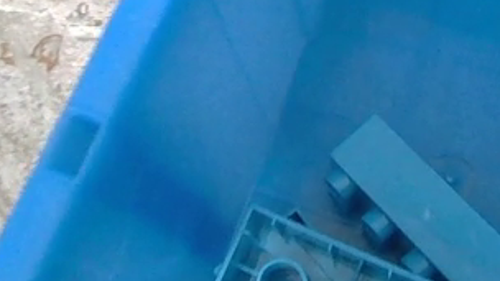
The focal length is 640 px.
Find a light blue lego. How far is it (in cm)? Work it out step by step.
Position in the image: (392, 176)
Opposite edges: (411, 242), (457, 194)
Size in the image = √((457 - 411)² + (242 - 194)²) = 66 px
Real size ≈ 1.9 cm
Distance = focal length · real size / size in the image = 640 · 1.9 / 66 = 18.4 cm
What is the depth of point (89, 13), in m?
0.27
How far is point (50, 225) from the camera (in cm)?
11.6
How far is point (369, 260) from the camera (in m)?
0.16
